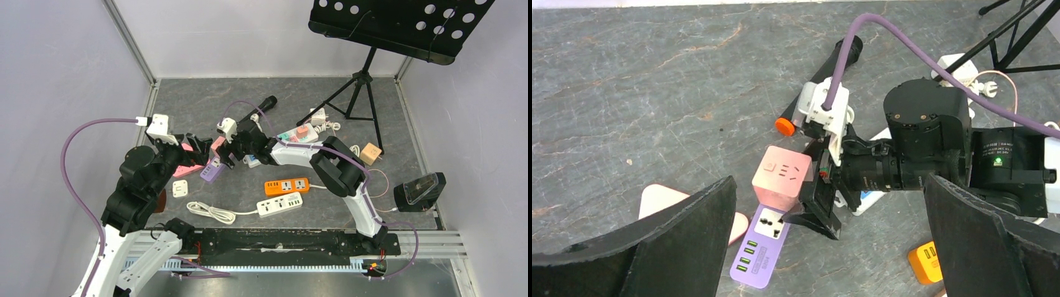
Measured at the fingertips, my distance to the cube @ (782,177) is 10 in.
Straight-line range from the fingertips to the strip @ (756,254): 12 in.
